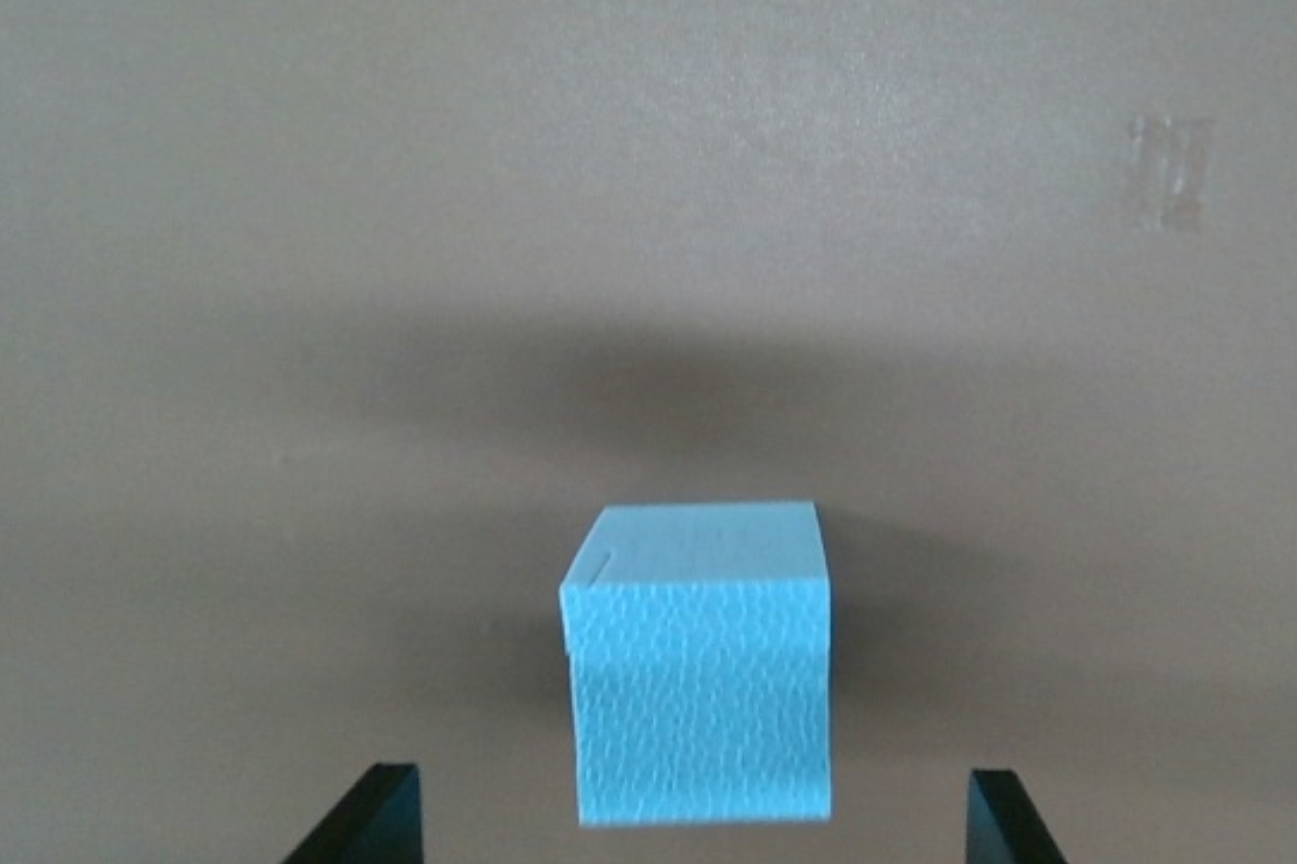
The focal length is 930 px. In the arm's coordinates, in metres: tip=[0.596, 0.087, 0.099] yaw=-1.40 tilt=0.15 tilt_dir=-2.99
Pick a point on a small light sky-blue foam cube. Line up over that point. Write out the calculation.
Small light sky-blue foam cube: pixel (692, 604)
Where the gripper would land: (710, 666)
Gap right in the picture ≈ -0.004 m
Gap up in the picture ≈ 0.015 m
Picture right, in the arm's axes = (cos(yaw), sin(yaw)) = (cos(-1.40), sin(-1.40)) = (0.170, -0.985)
Picture up, in the arm's axes = (-sin(yaw), cos(yaw)) = (0.985, 0.170)
Move = gap right * picture right + gap up * picture up = -0.004 * (0.170, -0.985) + 0.015 * (0.985, 0.170) = (0.014, 0.006) m
Goal = tip + move = (0.596, 0.087) + (0.014, 0.006) = (0.610, 0.093) m
Length of the move = sqrt(0.014^2 + 0.006^2) = 0.015 m
Lined up before moving (within 0.02 m)? 0.015 < 0.02, so yes
